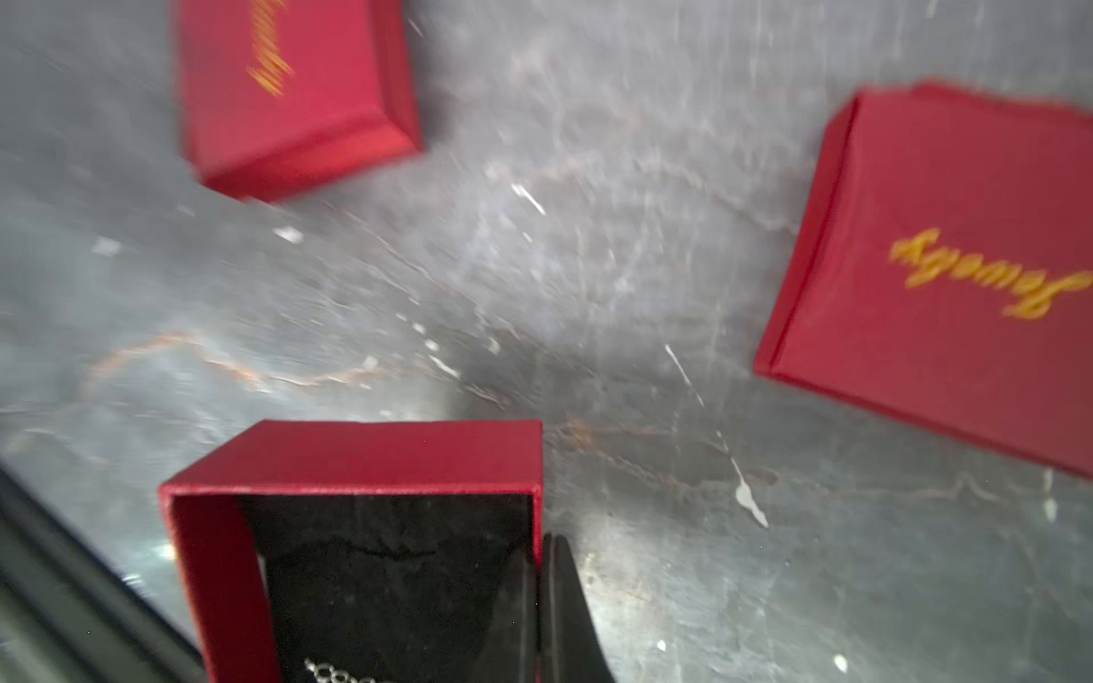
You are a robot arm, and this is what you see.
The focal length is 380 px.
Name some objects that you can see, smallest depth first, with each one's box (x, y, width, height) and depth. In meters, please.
1. red jewelry box lid: [159, 421, 384, 262]; 0.089 m
2. red jewelry box lid: [177, 0, 244, 201]; 0.139 m

